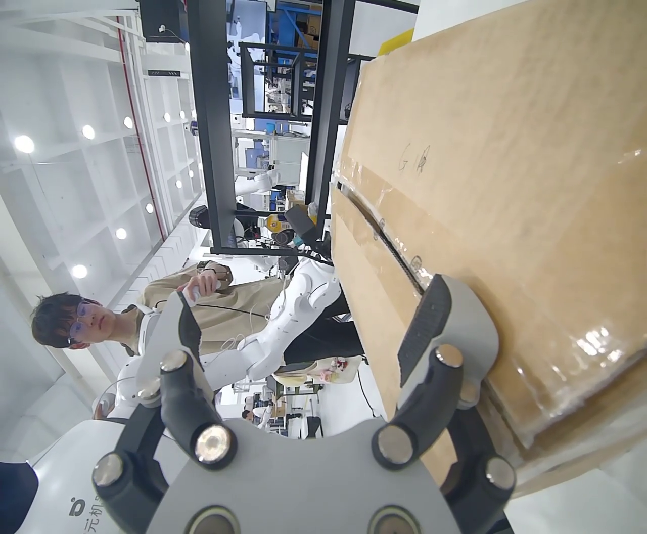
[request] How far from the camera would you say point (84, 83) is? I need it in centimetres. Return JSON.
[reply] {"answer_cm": 307.9}
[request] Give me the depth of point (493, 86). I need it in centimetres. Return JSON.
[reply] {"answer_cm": 8.3}
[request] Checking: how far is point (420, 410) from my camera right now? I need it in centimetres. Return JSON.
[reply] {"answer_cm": 6.3}
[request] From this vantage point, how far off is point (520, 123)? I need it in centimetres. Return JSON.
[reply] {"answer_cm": 7.3}
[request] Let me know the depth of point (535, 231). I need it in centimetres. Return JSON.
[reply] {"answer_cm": 6.9}
